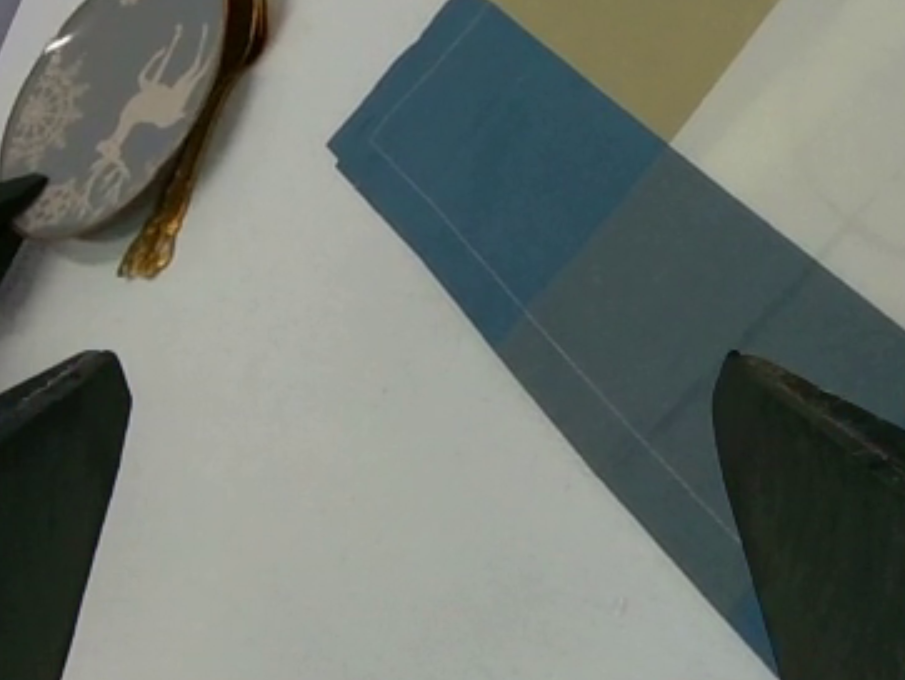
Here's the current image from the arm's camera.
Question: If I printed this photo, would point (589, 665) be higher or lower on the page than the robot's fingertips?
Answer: lower

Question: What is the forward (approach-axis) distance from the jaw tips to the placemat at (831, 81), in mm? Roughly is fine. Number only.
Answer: 199

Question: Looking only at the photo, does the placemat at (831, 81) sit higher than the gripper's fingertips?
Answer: yes

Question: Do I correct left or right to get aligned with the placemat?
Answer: right

